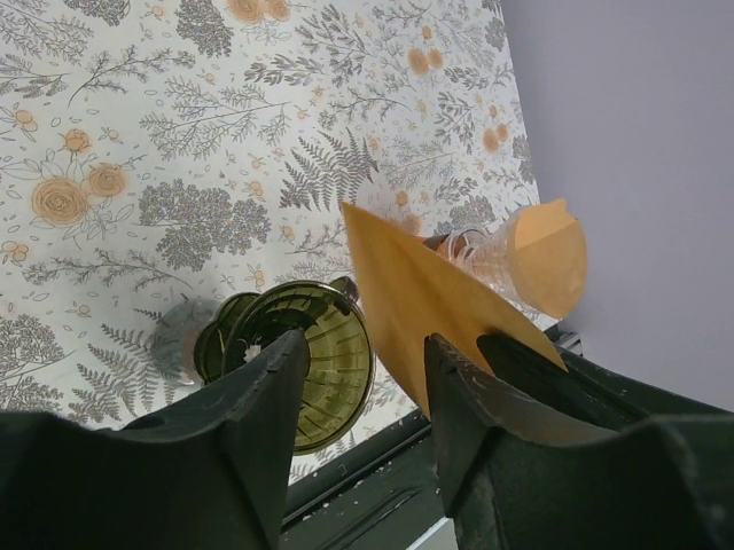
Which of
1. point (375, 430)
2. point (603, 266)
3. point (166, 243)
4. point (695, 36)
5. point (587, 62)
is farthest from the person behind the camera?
point (603, 266)

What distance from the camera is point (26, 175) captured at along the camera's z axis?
14.20 inches

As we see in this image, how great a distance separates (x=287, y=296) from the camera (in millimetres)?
279

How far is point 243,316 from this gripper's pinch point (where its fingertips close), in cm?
12.8

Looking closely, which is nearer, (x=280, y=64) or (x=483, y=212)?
(x=280, y=64)

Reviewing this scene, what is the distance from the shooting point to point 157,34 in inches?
16.86

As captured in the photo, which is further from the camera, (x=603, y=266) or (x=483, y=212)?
(x=603, y=266)

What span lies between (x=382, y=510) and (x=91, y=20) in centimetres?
60.9

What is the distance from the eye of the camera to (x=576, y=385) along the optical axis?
145 mm

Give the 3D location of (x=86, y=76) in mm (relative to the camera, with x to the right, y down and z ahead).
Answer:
(-249, -179, 390)

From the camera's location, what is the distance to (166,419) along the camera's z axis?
0.236 feet

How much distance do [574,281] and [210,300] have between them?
363mm

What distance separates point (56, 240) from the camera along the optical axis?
371 mm

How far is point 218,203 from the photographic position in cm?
45.6

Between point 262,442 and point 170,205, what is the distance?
0.395 meters

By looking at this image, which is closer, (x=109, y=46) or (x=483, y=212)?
(x=109, y=46)

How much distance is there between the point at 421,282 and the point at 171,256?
0.345 meters

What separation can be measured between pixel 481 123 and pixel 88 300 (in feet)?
2.003

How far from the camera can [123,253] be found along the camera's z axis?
15.77 inches

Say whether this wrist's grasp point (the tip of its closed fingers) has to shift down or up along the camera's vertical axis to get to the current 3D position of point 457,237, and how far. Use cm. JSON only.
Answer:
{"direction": "up", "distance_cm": 6.4}

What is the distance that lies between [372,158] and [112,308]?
351mm

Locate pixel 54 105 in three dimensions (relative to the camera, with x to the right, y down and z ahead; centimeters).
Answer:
(-26.6, -14.7, 37.5)

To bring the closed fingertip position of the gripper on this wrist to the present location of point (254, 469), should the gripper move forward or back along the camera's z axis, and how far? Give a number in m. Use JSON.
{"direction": "back", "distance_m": 0.068}

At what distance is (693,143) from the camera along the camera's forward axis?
2.148 ft

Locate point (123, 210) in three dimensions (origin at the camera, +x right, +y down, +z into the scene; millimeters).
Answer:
(-222, -63, 402)

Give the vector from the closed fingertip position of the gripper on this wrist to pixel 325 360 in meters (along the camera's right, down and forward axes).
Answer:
(-0.029, 0.039, 0.173)

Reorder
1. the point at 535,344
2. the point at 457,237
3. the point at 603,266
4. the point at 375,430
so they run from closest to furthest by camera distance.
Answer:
1. the point at 535,344
2. the point at 457,237
3. the point at 375,430
4. the point at 603,266
